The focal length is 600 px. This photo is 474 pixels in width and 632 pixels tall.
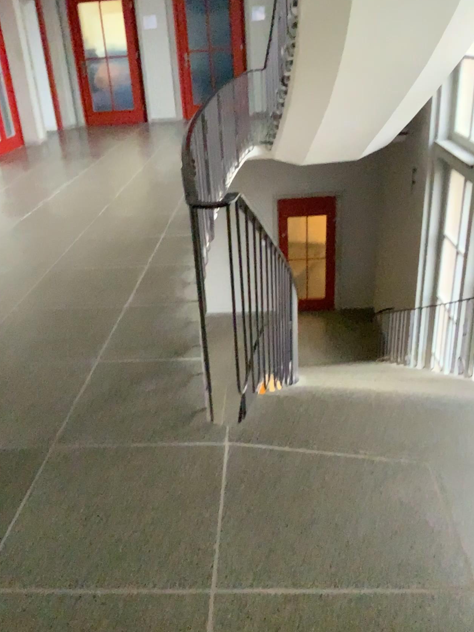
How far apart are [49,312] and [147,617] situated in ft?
7.52

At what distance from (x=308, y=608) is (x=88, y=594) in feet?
2.04

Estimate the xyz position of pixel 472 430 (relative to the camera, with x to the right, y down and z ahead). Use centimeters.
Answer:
(91, 44, 234)

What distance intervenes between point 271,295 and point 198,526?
5.01 ft

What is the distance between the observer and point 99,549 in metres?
1.85

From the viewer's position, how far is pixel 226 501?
202 centimetres

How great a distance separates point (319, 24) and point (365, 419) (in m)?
3.71

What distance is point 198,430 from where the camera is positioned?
2.40 m

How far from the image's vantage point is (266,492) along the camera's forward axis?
2.05 meters

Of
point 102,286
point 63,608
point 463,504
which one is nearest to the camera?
point 63,608

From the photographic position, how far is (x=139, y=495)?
2.07 metres

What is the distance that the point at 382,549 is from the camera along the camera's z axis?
70.6 inches

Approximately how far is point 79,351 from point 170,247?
1620mm

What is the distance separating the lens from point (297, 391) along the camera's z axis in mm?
2773

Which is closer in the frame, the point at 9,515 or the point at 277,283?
the point at 9,515

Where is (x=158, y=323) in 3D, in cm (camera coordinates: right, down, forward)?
(-43, 4, 334)

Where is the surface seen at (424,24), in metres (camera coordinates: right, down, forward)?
(1.41, -2.20, 4.59)

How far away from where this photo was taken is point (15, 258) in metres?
4.45

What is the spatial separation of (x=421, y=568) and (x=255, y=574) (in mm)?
476

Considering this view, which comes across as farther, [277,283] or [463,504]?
[277,283]

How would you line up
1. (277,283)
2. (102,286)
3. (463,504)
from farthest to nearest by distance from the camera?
1. (102,286)
2. (277,283)
3. (463,504)

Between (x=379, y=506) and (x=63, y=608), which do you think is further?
(x=379, y=506)

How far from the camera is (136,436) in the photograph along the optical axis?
2.38m
